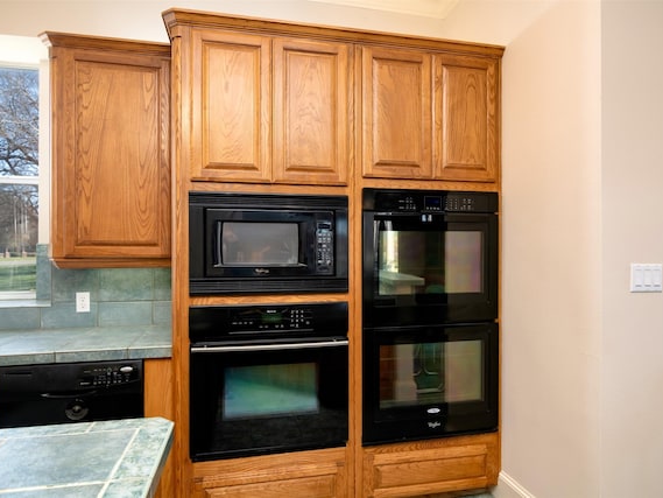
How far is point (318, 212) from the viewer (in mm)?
1939

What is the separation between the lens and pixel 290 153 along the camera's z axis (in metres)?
1.93

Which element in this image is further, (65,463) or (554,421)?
(554,421)

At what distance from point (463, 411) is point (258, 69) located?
6.45 feet

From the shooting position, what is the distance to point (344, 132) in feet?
6.43

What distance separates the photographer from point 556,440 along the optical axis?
68.4 inches

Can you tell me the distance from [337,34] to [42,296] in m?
2.17

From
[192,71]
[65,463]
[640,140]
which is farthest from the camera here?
[192,71]

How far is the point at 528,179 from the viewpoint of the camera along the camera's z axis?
6.26 ft

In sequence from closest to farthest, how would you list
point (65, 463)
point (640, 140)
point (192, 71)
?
1. point (65, 463)
2. point (640, 140)
3. point (192, 71)

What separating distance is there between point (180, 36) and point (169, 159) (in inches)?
22.7

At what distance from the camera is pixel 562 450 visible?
1712 millimetres

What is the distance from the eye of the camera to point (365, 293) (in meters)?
1.98

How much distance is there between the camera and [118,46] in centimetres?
203

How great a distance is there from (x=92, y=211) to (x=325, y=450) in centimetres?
163

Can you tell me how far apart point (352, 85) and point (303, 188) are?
56cm

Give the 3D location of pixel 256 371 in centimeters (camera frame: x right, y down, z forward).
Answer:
(-34, 56, 188)

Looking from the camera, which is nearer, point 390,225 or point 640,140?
point 640,140

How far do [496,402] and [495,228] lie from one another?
919 millimetres

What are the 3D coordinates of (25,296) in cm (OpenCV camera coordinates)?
(-184, 29, 250)

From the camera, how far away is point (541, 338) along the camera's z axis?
182 centimetres

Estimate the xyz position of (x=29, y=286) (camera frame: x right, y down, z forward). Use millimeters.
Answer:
(-1824, 225, 2509)
